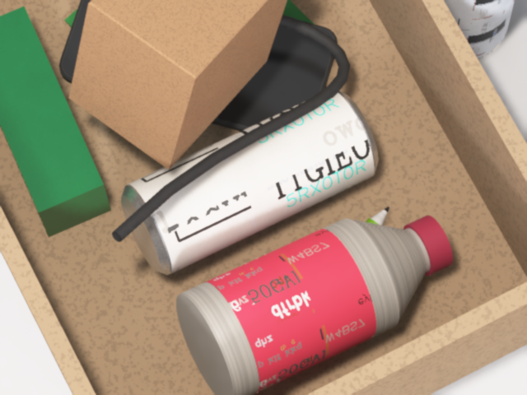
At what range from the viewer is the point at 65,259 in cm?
128.0

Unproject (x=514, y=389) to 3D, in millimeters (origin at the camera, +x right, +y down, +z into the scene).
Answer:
(136, 104, 1259)

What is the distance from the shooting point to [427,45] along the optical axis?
123.2cm

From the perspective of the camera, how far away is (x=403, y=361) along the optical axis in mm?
1142

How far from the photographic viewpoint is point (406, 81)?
1.31 m

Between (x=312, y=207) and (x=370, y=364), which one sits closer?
(x=370, y=364)

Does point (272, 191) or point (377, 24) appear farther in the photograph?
point (377, 24)

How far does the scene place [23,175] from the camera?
1241 millimetres

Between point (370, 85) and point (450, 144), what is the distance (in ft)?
0.19

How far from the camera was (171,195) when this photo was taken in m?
1.19

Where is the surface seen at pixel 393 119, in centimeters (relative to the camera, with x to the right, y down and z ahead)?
(7.3, -4.4, 130.0)

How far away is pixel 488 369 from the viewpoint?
49.69 inches

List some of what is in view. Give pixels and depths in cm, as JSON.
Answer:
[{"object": "can", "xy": [253, 184], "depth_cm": 122.7}]

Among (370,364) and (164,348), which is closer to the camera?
(370,364)

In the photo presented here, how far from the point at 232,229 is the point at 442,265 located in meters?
0.11

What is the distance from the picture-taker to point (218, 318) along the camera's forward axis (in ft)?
3.88

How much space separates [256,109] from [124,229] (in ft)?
0.52

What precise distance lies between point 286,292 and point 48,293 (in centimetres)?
15.3
